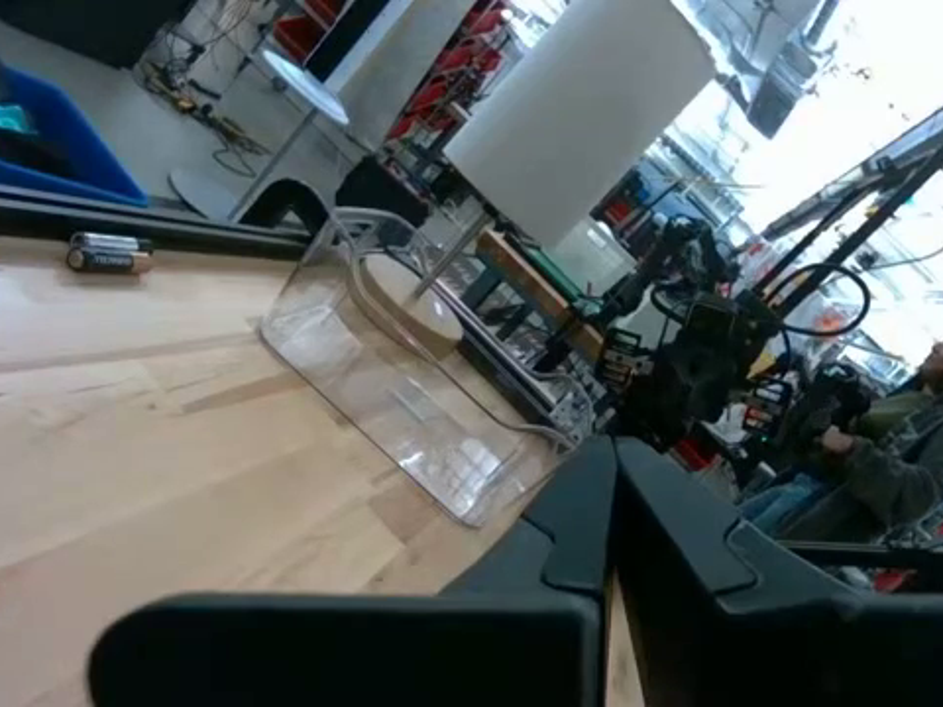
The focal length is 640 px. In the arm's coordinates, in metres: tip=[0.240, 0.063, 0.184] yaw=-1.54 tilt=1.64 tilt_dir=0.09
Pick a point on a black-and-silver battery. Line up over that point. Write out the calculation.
Black-and-silver battery: at (87, 258)
Going straight down, the gripper lands: below the image
Error right in the image ~ -0.221 m
Error up in the image ~ 0.272 m
Image right, in the arm's axes = (cos(yaw), sin(yaw)) = (cos(-1.54), sin(-1.54)) = (0.031, -1.000)
Image up, in the arm's axes = (-sin(yaw), cos(yaw)) = (1.000, 0.031)
Move = error right * image right + error up * image up = -0.221 * (0.031, -1.000) + 0.272 * (1.000, 0.031) = (0.265, 0.229) m
New position = tip + move = (0.240, 0.063) + (0.265, 0.229) = (0.505, 0.292) m
Distance to move = sqrt(0.265**2 + 0.229**2) = 0.350 m
Lined up before moving (within 0.02 m)? 0.350 >= 0.02, so no
